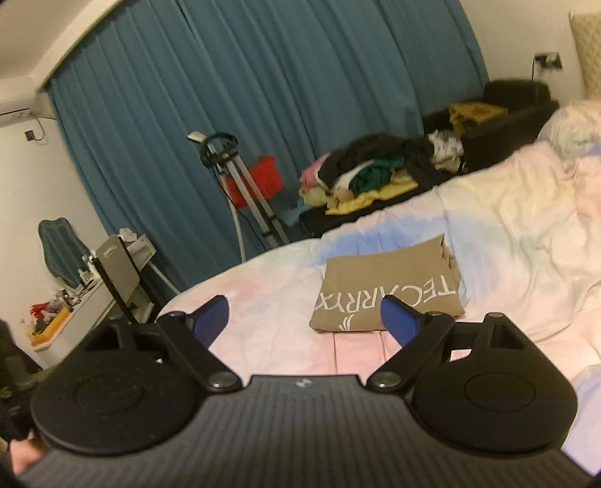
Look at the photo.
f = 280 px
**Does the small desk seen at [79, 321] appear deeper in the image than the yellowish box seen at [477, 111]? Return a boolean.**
false

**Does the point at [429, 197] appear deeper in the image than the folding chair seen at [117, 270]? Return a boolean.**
false

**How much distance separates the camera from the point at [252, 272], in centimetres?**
approximately 77.6 centimetres

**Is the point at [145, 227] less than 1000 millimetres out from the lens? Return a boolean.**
false

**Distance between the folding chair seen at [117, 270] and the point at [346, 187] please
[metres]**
approximately 1.325 metres

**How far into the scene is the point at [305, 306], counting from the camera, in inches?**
approximately 22.1 inches

